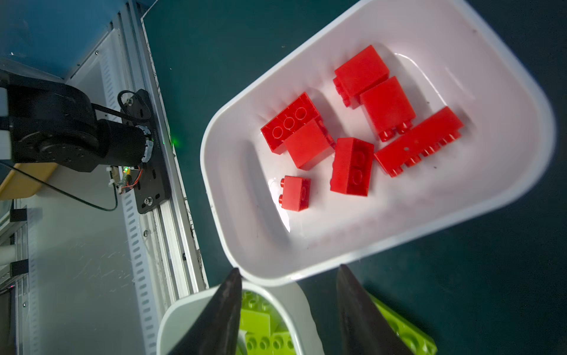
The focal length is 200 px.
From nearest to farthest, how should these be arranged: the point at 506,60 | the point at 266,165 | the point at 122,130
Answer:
the point at 506,60
the point at 266,165
the point at 122,130

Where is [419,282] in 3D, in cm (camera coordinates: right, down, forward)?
(12.0, 9.8, 17.6)

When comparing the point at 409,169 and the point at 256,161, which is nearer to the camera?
the point at 409,169

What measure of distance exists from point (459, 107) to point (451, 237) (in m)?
0.107

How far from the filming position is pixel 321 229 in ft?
0.687

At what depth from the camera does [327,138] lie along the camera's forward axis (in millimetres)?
196

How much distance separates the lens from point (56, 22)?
0.402 meters

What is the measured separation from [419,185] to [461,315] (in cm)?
10.2

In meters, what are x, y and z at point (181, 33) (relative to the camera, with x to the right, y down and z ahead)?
(-0.176, -0.209, 0.340)

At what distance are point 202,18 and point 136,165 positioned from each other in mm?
246

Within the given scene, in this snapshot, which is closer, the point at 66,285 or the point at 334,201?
the point at 334,201

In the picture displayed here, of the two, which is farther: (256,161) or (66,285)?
(66,285)

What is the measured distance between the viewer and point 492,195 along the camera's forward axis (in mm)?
120

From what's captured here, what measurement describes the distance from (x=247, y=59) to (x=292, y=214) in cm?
20.4

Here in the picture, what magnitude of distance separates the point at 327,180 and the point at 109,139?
11.56 inches

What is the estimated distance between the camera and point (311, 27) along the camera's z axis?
240 millimetres

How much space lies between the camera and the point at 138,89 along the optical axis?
367mm

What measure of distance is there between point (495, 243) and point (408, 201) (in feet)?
0.217

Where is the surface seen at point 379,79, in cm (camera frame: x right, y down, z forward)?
(8.5, -7.1, 17.6)

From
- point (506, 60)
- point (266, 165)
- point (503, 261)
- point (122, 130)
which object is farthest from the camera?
point (122, 130)

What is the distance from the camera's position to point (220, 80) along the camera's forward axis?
29.1 cm

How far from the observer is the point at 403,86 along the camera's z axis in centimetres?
19.4

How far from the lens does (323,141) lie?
19.0 cm
